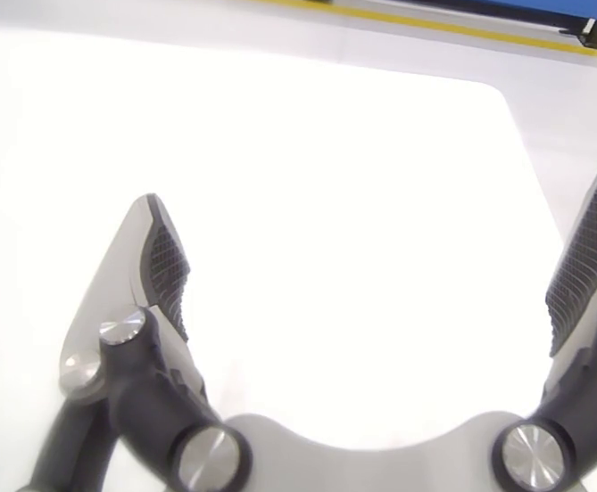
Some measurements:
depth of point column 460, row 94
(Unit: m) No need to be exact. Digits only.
0.48

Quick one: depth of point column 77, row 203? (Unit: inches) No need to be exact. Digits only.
15

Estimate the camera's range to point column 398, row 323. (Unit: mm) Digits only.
304

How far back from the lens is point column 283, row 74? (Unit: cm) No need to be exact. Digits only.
49

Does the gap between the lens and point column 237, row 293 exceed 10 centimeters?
Yes.

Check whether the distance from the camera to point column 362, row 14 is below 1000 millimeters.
No.

